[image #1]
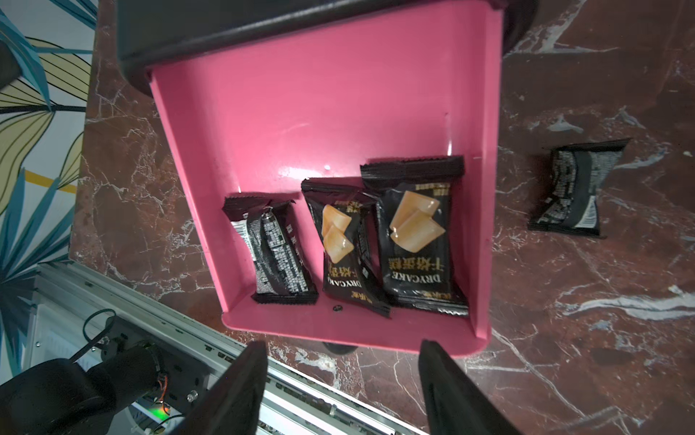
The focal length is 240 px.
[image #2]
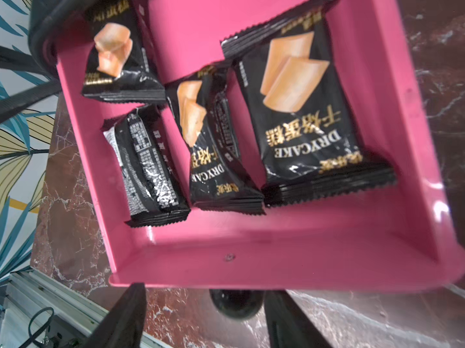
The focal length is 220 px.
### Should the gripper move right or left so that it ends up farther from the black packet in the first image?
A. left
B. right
A

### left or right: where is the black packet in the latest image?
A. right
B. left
B

